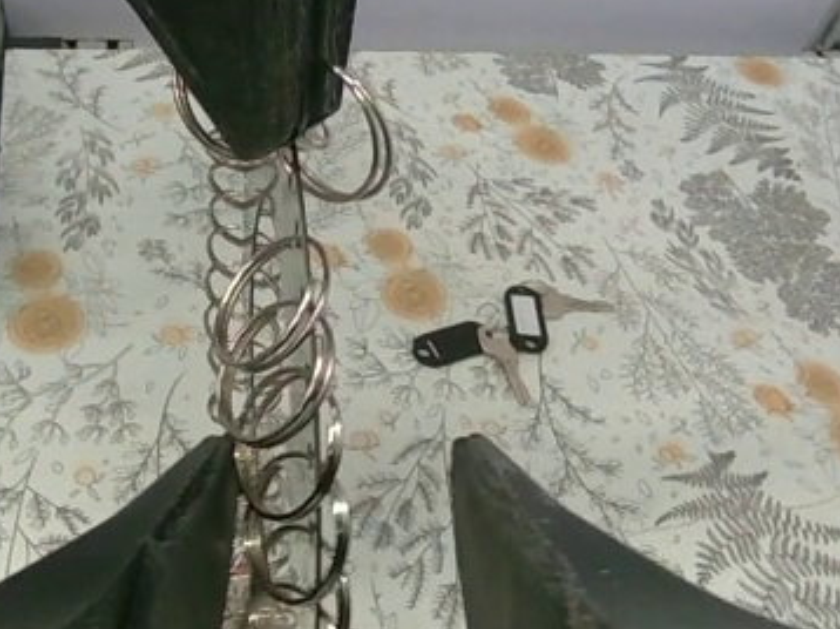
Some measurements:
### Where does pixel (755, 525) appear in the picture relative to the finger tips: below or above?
below

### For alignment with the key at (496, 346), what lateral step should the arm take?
right: 8.0 cm

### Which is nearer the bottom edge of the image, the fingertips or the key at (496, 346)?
the fingertips

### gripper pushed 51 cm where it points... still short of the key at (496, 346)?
no

